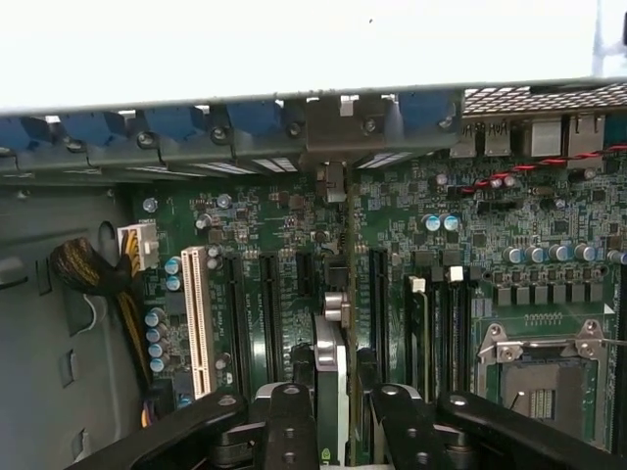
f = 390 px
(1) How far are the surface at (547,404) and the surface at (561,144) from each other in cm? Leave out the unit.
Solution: 15.1
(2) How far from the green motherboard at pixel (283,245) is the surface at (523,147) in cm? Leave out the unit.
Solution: 13.4
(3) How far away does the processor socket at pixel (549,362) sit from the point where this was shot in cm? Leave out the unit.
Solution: 22.3
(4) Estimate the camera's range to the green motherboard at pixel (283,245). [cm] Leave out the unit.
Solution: 21.8
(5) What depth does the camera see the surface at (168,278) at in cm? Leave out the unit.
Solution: 21.6
